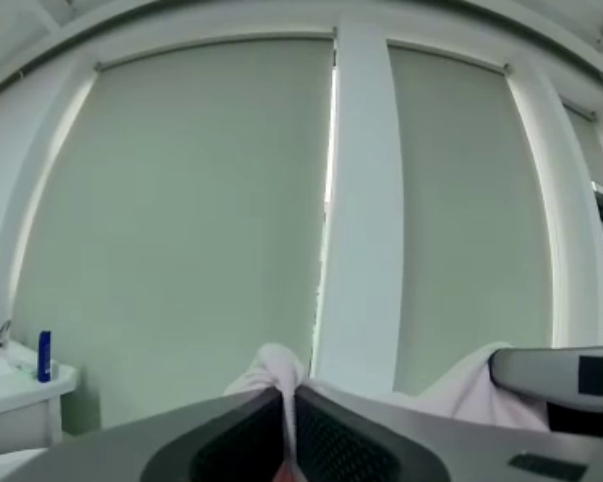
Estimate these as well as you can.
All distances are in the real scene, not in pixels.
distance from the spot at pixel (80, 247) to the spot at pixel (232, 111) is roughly 93.5 centimeters
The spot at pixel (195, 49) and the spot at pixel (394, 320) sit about 171.7 centimeters from each other.
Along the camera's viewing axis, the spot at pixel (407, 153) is 93.4 centimeters out.
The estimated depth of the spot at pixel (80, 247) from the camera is 88.3 centimeters.
